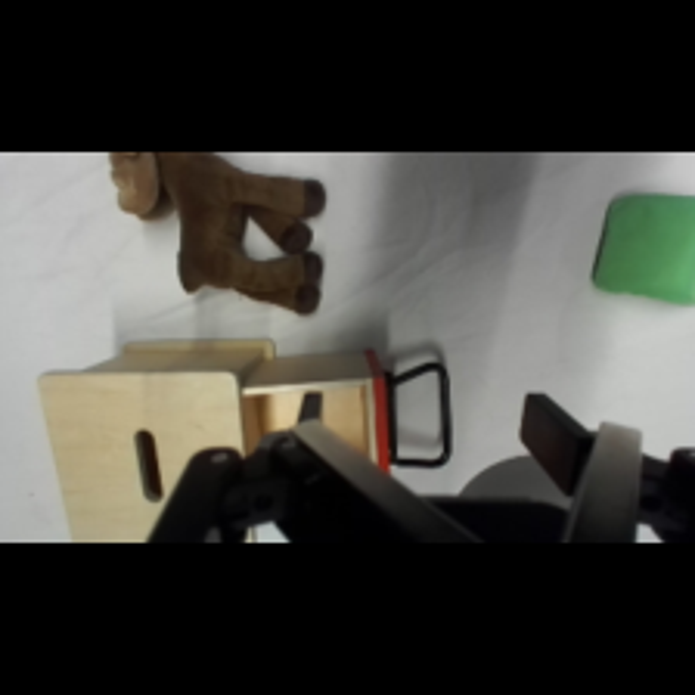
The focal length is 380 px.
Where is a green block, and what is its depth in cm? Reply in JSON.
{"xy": [646, 246], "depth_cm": 29.9}
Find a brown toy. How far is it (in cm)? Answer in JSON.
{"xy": [215, 200], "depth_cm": 29.7}
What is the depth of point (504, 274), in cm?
33.9
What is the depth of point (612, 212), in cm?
31.1
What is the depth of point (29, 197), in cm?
35.2
